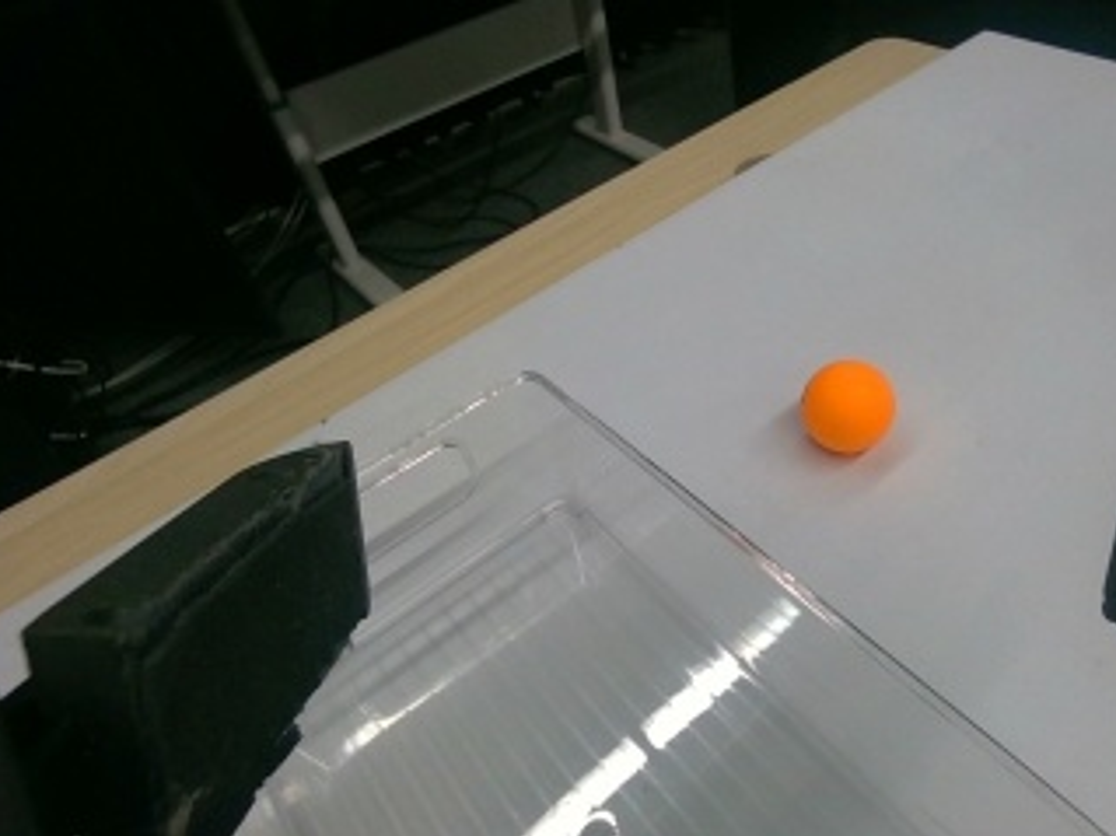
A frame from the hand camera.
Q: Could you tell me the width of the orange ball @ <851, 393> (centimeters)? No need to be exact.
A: around 4 centimeters
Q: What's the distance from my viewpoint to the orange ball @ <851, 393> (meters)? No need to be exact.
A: around 0.32 meters
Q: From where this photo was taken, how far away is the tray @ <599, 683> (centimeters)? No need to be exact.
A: around 28 centimeters
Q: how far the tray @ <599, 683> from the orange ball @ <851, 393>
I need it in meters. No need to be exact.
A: around 0.15 meters
